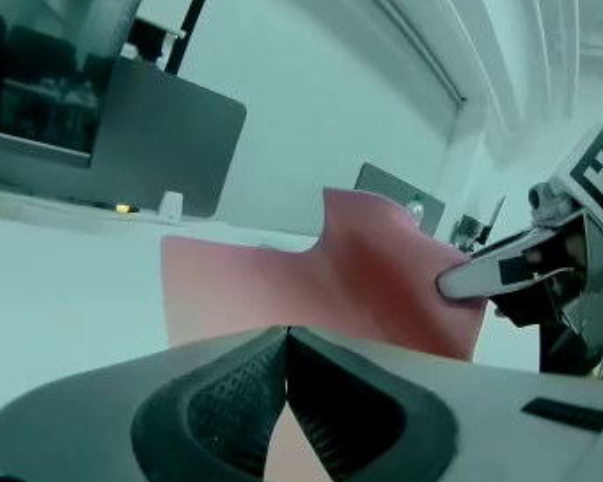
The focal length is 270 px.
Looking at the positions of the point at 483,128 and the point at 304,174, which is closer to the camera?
the point at 304,174

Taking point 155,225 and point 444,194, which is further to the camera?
point 444,194

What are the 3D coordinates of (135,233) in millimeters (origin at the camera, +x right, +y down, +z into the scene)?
(-253, -6, 369)

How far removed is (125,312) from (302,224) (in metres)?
0.86

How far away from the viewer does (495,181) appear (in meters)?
2.25

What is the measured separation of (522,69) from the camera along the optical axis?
61.20 inches

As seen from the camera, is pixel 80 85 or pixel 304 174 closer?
pixel 80 85

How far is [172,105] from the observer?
37.6 centimetres

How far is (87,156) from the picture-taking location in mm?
221

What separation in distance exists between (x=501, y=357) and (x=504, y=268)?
321mm

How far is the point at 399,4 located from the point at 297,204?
1.04m

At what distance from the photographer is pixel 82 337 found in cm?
17.0

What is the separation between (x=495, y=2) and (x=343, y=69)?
3.699ft

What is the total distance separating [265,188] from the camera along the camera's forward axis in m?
0.89

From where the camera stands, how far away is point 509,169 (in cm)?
221.1

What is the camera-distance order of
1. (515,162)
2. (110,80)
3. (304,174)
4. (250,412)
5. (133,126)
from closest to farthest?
1. (250,412)
2. (110,80)
3. (133,126)
4. (304,174)
5. (515,162)

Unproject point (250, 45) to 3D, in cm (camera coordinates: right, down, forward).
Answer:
(-14.7, -58.1, 65.7)

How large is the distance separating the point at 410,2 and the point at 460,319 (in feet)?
4.38

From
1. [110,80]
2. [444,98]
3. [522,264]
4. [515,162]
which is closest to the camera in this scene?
[522,264]

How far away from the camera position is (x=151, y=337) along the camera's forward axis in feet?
0.68

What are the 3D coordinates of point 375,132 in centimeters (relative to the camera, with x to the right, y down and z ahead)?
(34.4, -49.1, 114.1)

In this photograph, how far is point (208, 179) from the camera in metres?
0.48

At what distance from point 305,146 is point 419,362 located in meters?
0.93
